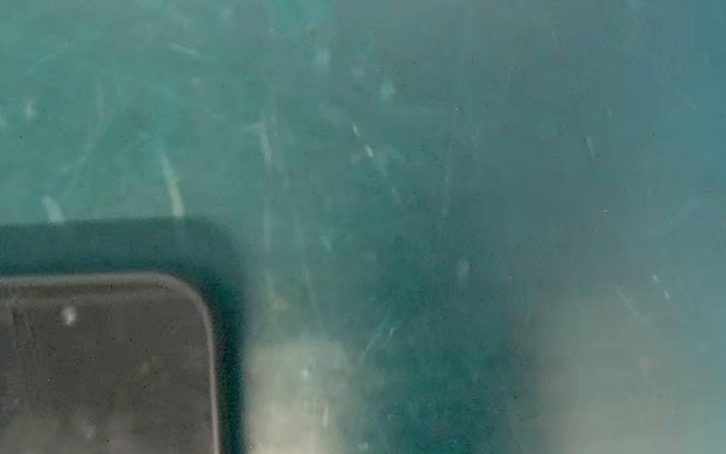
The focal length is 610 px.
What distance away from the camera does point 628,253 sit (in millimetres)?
135

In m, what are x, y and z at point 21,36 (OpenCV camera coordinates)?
(-0.069, -0.037, 0.139)

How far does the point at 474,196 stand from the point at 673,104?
0.05 metres

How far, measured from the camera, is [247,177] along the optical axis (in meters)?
0.14

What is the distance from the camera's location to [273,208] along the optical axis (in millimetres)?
138

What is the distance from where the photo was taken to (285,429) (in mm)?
141

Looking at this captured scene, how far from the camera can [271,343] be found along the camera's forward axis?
5.52 inches

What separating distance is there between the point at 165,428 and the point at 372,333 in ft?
0.16

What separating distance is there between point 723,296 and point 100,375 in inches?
5.52

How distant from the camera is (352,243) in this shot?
138 mm

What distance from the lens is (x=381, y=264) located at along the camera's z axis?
0.452 ft

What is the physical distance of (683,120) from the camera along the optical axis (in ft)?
0.43

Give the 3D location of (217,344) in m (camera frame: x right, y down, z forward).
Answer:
(-0.030, 0.023, 0.136)

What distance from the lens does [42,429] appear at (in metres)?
0.14

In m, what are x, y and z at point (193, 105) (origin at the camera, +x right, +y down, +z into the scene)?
(-0.035, -0.024, 0.138)

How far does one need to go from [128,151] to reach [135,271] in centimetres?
2.4

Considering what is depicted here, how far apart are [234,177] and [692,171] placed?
0.340 feet
